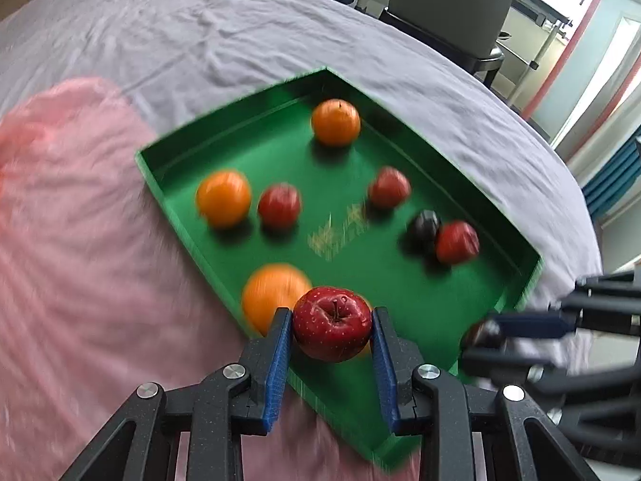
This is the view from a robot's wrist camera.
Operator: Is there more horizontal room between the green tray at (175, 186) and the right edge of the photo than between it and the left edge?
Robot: Yes.
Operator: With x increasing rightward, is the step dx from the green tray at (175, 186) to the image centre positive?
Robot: Yes.
